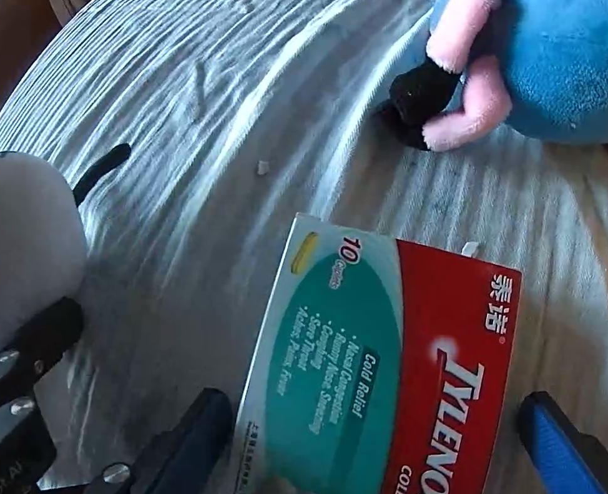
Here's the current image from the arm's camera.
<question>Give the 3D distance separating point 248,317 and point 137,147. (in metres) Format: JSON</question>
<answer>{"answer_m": 0.11}</answer>
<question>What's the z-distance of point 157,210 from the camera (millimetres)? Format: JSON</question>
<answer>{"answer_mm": 151}</answer>
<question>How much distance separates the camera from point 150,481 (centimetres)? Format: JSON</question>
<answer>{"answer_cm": 7}</answer>
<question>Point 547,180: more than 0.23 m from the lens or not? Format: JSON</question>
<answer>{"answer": false}</answer>
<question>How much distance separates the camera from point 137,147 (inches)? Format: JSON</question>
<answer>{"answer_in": 7}</answer>
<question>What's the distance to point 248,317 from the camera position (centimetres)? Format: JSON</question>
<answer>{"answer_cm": 13}</answer>
